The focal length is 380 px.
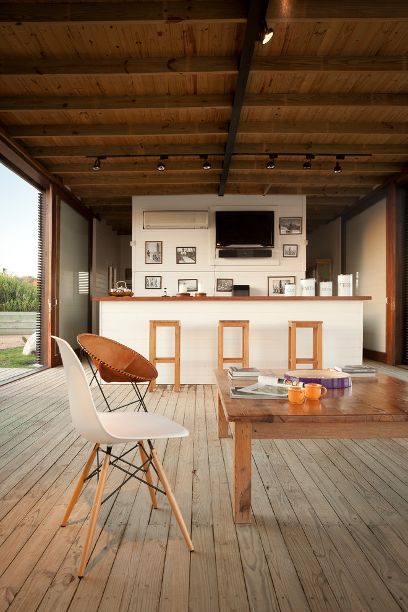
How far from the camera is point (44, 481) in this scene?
1.96 meters

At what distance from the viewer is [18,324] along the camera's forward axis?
5.57 m

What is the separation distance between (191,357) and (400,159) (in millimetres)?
4426

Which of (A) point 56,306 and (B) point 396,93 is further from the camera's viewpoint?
(A) point 56,306

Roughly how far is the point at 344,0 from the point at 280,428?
3234 mm

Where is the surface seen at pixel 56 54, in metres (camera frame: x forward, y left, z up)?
(3.51, 1.37, 2.33)

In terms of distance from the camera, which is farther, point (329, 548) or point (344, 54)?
point (344, 54)

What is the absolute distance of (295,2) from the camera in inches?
115

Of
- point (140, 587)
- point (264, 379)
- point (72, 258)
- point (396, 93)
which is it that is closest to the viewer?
point (140, 587)

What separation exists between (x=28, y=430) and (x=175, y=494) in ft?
4.93

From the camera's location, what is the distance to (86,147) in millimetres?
5402

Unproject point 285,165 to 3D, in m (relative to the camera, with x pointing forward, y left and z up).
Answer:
(5.99, -1.29, 2.22)

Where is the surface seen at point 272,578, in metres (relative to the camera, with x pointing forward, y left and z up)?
(1.24, -0.23, -0.89)

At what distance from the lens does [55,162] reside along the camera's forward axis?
18.9 ft

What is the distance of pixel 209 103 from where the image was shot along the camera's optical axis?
13.7 ft

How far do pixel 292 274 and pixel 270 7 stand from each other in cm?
463

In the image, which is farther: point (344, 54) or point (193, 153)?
point (193, 153)

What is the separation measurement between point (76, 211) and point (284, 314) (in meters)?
4.56

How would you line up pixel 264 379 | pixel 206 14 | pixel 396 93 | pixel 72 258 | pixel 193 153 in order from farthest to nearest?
pixel 72 258, pixel 193 153, pixel 396 93, pixel 206 14, pixel 264 379

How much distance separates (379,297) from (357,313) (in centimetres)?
258

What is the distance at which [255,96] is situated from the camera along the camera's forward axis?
4.17 m

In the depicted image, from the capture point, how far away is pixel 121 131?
4.78 metres

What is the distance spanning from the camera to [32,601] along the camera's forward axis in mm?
1147
